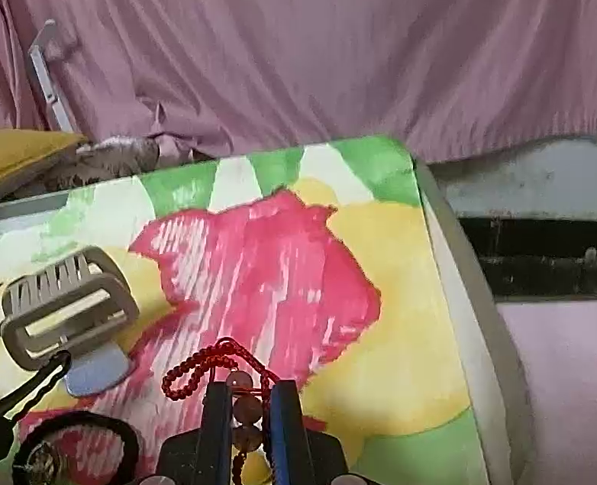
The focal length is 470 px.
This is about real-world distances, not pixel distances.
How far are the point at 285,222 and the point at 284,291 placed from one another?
5.5 cm

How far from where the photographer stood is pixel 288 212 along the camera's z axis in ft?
0.93

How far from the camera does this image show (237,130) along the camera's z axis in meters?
1.29

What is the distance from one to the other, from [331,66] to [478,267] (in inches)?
41.32

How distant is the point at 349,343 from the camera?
201 millimetres

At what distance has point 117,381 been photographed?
0.19 m

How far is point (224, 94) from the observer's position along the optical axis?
4.046 ft

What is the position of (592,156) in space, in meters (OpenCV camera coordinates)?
(0.856, -0.260, 1.150)

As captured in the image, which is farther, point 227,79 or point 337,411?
point 227,79

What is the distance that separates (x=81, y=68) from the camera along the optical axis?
123.0 cm

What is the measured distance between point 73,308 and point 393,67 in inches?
42.48

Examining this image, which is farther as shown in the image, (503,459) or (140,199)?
(140,199)

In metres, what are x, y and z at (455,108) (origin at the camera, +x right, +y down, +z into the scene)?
(0.410, -0.347, 1.138)

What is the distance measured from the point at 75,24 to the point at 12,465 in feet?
4.44

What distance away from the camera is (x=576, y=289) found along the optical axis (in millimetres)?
1298

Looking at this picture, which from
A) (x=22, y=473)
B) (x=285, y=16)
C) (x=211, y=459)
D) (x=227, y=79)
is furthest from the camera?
(x=227, y=79)

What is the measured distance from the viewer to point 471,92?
1.10m

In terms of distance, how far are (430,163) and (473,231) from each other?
285 mm

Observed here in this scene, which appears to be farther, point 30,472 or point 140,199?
point 140,199

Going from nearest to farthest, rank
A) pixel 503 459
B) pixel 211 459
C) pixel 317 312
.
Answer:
1. pixel 211 459
2. pixel 503 459
3. pixel 317 312

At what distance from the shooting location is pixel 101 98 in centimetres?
126.8

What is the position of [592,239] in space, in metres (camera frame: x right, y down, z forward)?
(0.946, -0.027, 1.290)

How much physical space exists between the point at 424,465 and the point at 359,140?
0.20 metres
